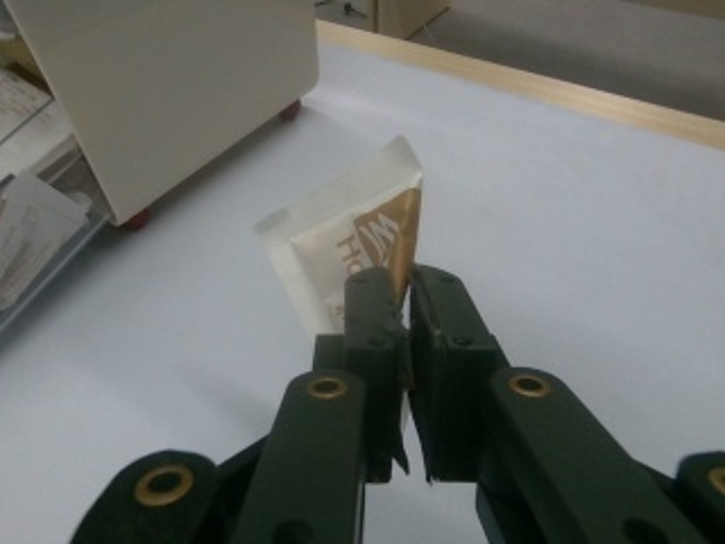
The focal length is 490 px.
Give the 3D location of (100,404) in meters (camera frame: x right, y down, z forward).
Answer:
(-0.101, 0.051, 0.188)

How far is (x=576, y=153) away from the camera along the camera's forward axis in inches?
11.44

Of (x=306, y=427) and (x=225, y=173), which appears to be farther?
(x=225, y=173)

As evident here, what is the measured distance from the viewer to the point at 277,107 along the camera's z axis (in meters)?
0.285

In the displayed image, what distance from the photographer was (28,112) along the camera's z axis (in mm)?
191

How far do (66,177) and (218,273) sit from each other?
74 millimetres

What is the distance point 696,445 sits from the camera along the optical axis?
0.180m

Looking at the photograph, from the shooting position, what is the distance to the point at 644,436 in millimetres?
182

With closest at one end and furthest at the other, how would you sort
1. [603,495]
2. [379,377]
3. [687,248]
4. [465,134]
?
[603,495] → [379,377] → [687,248] → [465,134]

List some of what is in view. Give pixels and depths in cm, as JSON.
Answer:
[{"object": "hood", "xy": [168, 78], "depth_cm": 21.4}]

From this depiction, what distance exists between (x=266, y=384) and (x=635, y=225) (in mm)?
198

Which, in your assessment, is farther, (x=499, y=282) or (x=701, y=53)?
(x=701, y=53)

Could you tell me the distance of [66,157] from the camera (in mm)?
194

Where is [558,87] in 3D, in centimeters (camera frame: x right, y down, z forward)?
(14.6, -13.8, 36.9)

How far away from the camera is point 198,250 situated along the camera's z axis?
240 mm

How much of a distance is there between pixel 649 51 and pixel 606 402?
6.209 ft

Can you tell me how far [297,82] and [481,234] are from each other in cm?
14.2

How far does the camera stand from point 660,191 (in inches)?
10.57
